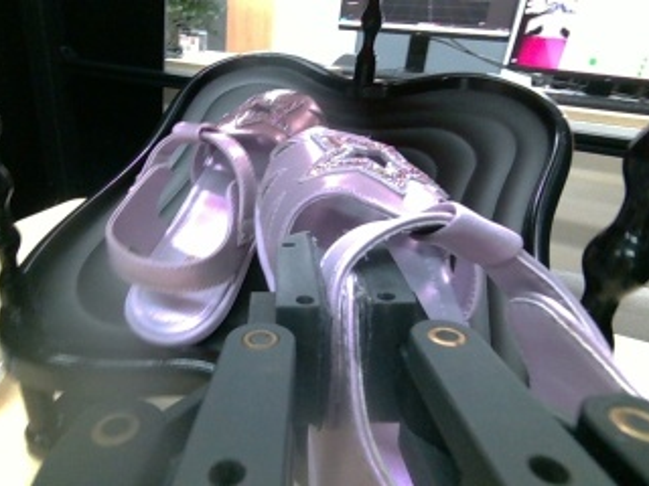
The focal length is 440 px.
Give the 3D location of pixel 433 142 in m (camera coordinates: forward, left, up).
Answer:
(0.306, -0.073, 0.068)

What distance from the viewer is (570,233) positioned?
1.665m

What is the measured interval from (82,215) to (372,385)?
0.250m

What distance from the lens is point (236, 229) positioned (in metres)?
0.192

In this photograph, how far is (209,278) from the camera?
184 millimetres

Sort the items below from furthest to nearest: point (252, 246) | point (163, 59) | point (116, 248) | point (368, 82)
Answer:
point (163, 59) → point (368, 82) → point (252, 246) → point (116, 248)

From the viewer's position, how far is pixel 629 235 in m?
0.122

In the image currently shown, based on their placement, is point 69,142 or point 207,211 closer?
point 207,211

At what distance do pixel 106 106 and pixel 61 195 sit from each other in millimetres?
338

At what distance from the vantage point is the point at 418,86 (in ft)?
1.087

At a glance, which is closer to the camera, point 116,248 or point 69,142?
point 116,248

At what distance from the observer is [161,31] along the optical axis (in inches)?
51.76

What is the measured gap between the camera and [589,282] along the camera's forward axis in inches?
4.96

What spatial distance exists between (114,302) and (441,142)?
22.9 cm

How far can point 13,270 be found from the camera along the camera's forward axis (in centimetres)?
21.3

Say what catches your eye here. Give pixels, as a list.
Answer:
- purple sandal [366,191]

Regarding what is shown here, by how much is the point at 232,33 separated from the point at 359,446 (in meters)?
4.808

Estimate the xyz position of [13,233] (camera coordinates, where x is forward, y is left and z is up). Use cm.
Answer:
(20.6, 15.5, 0.5)
